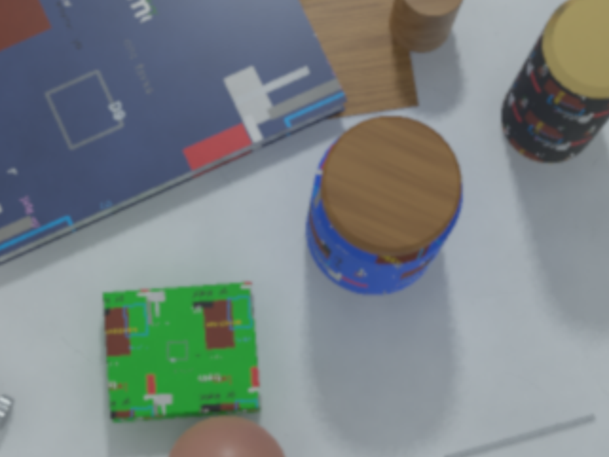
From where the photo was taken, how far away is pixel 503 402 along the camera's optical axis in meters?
0.892

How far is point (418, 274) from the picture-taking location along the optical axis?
86.9 centimetres

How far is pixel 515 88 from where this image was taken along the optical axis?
0.875m

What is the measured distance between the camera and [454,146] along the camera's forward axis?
92.1 cm

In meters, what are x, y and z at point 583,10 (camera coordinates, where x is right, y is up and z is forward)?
(0.132, 0.103, 0.799)

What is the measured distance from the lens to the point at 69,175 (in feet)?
2.913

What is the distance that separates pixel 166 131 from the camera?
0.895 metres

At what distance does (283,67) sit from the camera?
0.906m

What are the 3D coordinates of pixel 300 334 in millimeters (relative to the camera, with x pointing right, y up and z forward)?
(-2, -58, 895)

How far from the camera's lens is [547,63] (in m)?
0.797

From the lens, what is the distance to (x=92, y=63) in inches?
35.50
